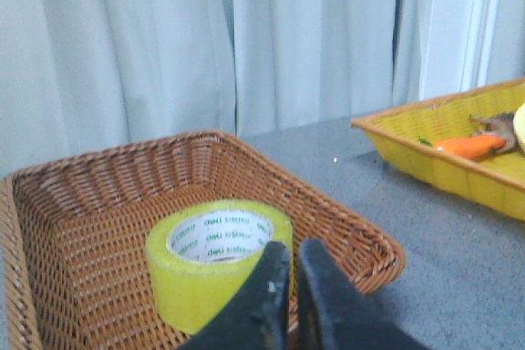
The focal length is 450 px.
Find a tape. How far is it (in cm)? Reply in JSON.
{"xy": [205, 248], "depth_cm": 38.3}
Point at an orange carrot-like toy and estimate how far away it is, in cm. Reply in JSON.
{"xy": [477, 147], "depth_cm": 58.5}
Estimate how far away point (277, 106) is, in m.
0.77
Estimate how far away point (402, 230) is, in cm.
46.4
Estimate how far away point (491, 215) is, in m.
0.49
